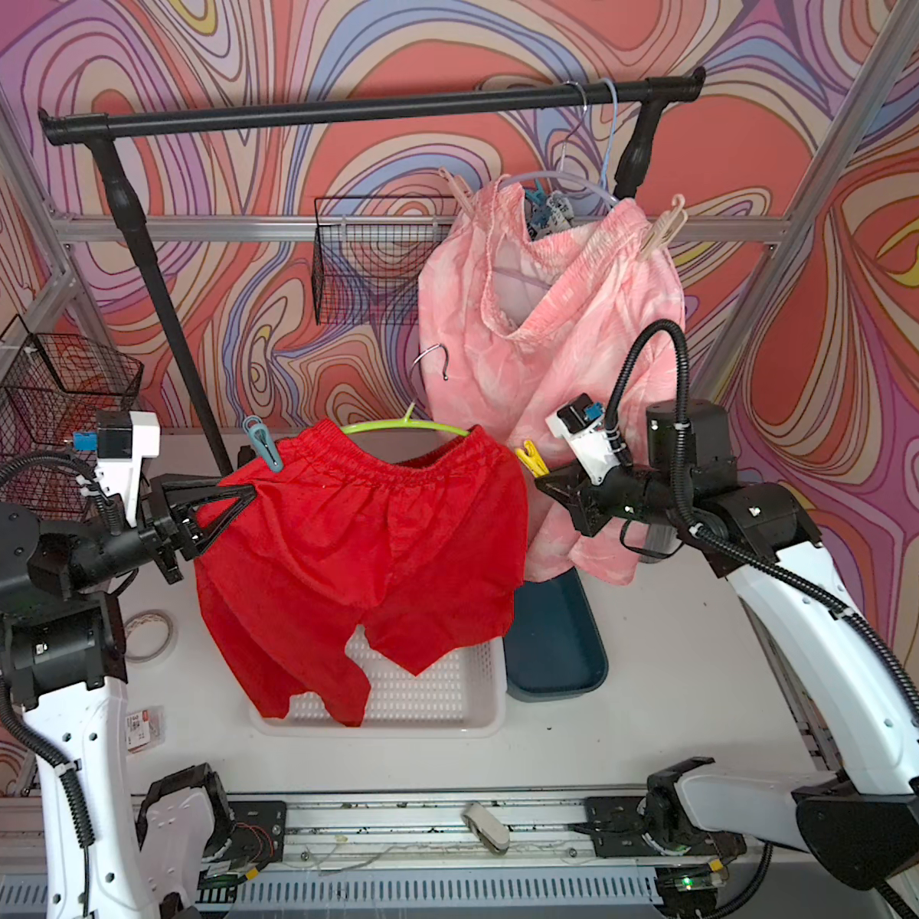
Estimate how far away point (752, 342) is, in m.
1.039
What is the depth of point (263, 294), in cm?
102.1
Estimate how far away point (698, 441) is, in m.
0.505
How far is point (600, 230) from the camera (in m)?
0.575
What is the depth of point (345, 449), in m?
0.535
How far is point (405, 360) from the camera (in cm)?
113.6
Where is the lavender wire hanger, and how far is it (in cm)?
(586, 88), 57.1 cm
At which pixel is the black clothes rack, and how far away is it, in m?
(649, 94), 0.584 m
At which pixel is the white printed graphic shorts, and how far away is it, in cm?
(554, 214), 75.7 cm
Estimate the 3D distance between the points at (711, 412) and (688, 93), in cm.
35.5
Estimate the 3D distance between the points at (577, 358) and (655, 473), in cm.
14.8
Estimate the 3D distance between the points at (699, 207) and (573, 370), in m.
0.528
